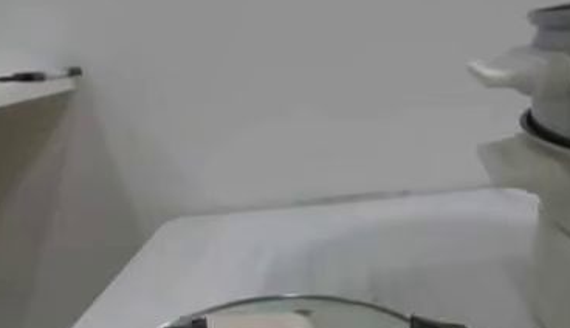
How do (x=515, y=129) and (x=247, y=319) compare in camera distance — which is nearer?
(x=247, y=319)

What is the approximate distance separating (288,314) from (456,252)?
0.831 feet

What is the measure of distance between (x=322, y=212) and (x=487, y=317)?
32.0 centimetres

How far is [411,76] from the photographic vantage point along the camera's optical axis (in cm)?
66.0

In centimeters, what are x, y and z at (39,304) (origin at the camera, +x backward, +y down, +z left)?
(-81.9, 23.1, 40.6)

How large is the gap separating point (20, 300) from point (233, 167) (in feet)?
1.44

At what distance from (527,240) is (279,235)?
0.28 meters

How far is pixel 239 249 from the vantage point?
59.7 centimetres

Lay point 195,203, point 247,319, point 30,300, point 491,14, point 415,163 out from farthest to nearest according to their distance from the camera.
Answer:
point 30,300, point 195,203, point 415,163, point 491,14, point 247,319

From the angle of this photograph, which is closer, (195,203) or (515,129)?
(515,129)

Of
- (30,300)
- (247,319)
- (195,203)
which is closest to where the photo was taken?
(247,319)

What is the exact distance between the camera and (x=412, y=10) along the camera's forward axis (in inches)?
25.26

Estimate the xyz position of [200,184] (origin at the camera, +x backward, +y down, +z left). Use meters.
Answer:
(-0.733, 0.031, 0.121)

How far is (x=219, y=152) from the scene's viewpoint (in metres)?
0.72

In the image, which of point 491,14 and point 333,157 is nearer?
point 491,14

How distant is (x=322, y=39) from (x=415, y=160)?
0.649ft

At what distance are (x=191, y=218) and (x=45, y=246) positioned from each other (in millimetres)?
256

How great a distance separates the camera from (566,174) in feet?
0.94

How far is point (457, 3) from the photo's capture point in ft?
2.08

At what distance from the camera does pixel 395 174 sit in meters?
0.69

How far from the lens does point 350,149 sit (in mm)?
691

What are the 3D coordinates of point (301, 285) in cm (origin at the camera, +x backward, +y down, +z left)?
(-48.6, 11.7, -1.5)

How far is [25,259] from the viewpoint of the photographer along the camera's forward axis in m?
0.80
